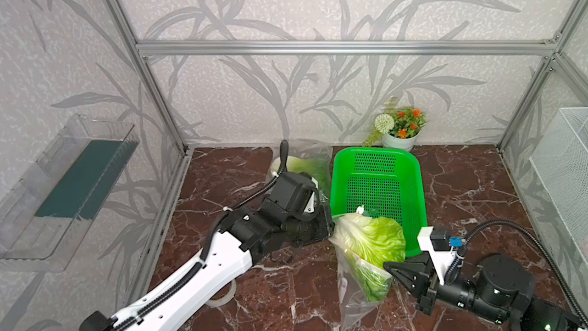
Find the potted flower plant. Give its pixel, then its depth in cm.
(399, 130), 110.1 cm
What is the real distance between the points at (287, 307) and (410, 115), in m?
0.672
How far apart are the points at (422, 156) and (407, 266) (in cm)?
69.7
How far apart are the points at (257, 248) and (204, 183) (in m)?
0.698
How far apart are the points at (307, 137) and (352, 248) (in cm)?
66.1
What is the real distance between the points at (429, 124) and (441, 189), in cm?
24.9
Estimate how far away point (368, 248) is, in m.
0.629
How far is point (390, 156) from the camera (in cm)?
109.7
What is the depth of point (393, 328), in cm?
83.5
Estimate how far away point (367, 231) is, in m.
0.652
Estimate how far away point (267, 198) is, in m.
0.572
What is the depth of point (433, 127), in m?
1.226
